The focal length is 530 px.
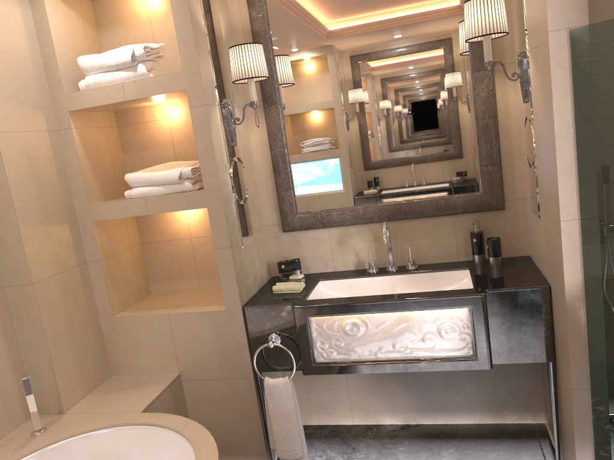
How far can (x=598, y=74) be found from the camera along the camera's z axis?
13.3 ft

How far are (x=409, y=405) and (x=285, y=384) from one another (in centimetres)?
80

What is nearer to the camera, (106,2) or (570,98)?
(570,98)

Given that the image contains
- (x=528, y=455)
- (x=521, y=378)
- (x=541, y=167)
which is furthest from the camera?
(x=521, y=378)

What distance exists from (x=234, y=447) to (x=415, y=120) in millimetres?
1837

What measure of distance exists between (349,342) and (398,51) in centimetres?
139

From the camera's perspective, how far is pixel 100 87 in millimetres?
2404

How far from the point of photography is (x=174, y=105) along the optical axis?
2739mm

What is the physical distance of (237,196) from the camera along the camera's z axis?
2541 millimetres

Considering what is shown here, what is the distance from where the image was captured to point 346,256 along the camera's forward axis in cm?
282

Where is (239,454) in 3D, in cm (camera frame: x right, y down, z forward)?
(-33, 111, 263)

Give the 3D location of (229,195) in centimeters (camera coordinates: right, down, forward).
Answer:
(-36, -16, 247)

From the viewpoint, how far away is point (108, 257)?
2.65m

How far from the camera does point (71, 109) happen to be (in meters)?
2.46

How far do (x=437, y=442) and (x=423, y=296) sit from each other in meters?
0.90

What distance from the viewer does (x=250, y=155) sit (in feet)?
9.19

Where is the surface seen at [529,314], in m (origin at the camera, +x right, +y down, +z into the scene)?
(0.91, 0.34, 2.17)

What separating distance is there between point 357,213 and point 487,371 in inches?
40.7

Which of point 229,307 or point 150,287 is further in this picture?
point 150,287

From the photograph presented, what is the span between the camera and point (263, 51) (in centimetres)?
246

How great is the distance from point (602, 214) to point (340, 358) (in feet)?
8.64

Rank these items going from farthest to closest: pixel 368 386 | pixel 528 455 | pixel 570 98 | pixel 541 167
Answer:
1. pixel 368 386
2. pixel 528 455
3. pixel 541 167
4. pixel 570 98
